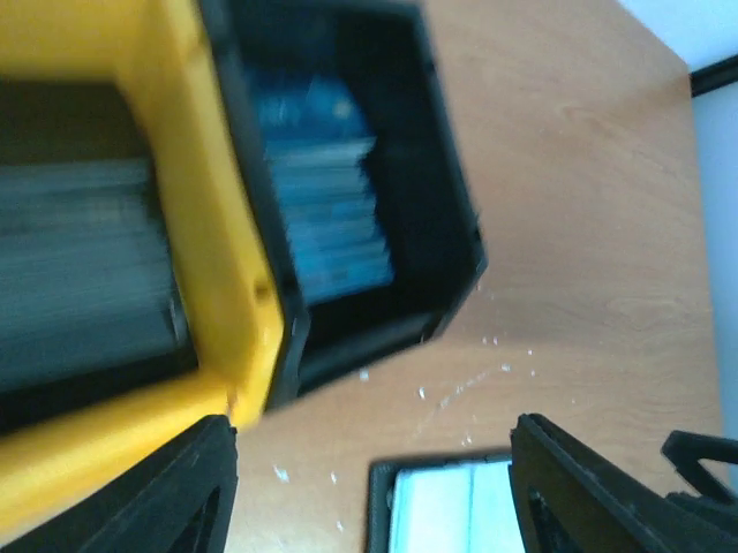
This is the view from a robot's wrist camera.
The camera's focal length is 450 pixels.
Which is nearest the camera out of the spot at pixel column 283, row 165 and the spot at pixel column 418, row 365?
the spot at pixel column 283, row 165
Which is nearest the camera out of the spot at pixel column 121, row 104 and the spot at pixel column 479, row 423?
the spot at pixel column 121, row 104
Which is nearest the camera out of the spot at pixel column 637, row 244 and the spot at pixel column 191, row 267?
the spot at pixel column 191, row 267
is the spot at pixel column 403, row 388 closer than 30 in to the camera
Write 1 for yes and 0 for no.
1
